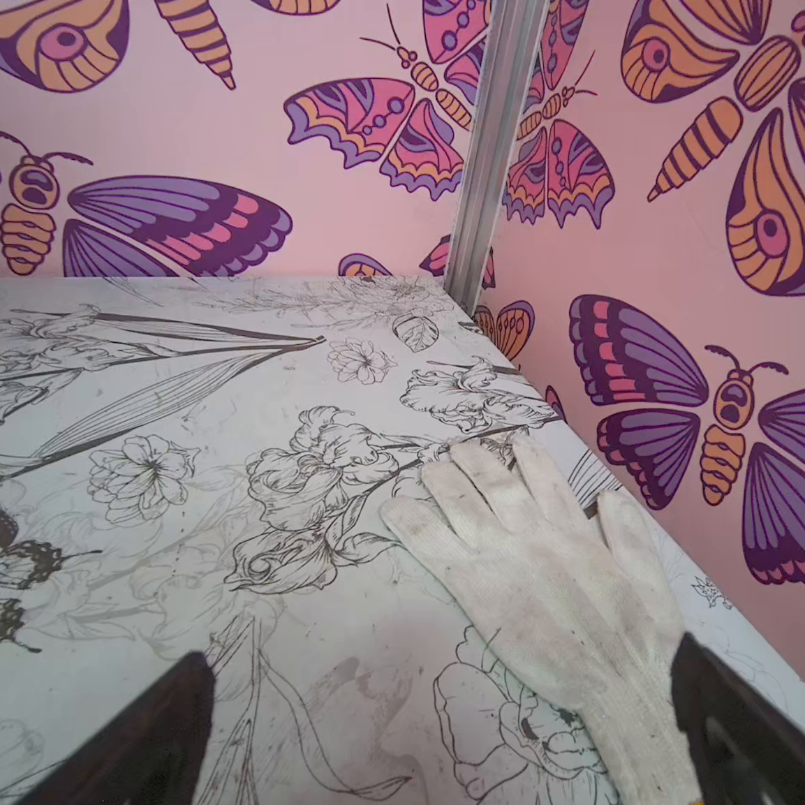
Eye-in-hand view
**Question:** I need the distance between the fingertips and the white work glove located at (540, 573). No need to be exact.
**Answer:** 178 millimetres

